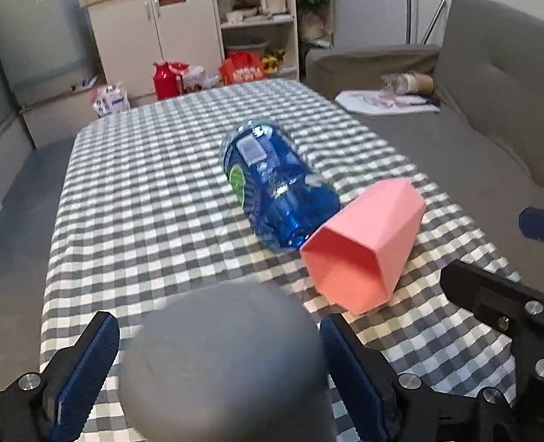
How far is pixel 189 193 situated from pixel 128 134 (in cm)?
19.1

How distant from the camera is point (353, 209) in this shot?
203 mm

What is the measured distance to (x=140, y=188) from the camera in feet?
1.052

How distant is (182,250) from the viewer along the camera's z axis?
0.255 metres

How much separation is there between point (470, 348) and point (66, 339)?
0.964ft

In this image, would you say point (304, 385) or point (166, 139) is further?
point (166, 139)

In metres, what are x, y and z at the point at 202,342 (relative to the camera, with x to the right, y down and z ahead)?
(-0.017, 0.032, 0.079)

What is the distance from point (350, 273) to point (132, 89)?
1850 millimetres

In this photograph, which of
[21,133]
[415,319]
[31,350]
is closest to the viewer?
[415,319]

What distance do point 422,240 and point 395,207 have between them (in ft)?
0.242

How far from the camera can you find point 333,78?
0.995 metres

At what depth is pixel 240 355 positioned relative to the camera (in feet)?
0.247

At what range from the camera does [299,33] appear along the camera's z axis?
76.31 inches

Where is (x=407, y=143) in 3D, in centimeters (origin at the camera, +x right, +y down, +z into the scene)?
(37.1, -20.6, 79.4)

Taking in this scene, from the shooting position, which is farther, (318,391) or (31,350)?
(31,350)

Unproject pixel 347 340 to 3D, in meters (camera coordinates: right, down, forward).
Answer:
(0.025, 0.037, 0.095)

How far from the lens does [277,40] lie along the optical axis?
1.910 m

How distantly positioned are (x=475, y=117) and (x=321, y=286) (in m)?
1.007

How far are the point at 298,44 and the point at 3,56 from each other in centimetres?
185.6

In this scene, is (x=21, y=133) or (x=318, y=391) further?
(x=21, y=133)

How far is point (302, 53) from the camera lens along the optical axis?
1987 millimetres

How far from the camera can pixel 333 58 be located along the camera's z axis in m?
0.952

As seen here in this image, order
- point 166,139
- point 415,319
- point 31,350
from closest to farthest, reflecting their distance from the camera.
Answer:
point 415,319
point 166,139
point 31,350
